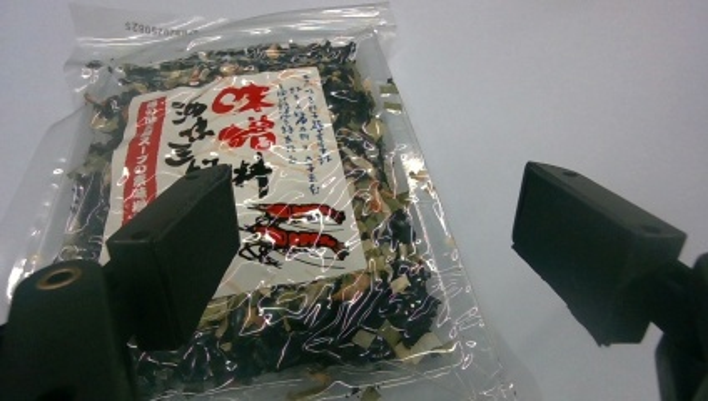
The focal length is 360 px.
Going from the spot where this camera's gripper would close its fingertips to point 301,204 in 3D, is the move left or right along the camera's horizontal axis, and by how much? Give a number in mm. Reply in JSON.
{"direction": "left", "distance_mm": 27}

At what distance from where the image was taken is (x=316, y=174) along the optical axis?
0.159 meters

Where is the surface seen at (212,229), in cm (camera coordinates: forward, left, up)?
(8.8, 3.4, -0.7)

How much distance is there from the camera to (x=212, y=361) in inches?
4.71

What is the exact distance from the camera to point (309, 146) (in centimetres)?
16.7

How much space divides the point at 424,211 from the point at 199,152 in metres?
0.104

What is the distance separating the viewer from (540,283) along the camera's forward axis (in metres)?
0.147

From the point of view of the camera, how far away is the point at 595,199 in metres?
0.078

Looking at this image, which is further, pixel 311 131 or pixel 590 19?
pixel 590 19

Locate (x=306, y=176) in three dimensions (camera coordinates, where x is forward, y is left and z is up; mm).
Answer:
(159, 21, 11)

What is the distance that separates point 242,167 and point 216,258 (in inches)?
3.00

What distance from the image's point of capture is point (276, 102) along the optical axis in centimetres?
18.3

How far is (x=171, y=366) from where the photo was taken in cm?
11.8

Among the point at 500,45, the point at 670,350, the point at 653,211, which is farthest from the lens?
the point at 500,45

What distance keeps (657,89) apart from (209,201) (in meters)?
0.251

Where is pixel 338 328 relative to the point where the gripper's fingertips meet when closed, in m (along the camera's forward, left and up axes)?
(0.019, 0.010, -0.049)

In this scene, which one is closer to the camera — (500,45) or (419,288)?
(419,288)

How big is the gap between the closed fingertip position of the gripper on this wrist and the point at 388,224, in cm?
4.5

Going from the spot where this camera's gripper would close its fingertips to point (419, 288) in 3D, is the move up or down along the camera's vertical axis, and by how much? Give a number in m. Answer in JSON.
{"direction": "down", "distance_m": 0.037}

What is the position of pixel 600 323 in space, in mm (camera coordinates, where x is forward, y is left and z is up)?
(76, -52, -26)

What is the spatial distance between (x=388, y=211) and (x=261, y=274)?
0.057m

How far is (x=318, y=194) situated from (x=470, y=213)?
6.9 cm

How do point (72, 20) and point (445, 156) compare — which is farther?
point (72, 20)

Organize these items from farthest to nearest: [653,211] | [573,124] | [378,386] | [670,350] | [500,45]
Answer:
1. [500,45]
2. [573,124]
3. [653,211]
4. [378,386]
5. [670,350]

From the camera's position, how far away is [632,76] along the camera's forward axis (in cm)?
21.4

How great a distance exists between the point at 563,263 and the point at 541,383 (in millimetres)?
68

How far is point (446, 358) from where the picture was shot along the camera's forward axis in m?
0.125
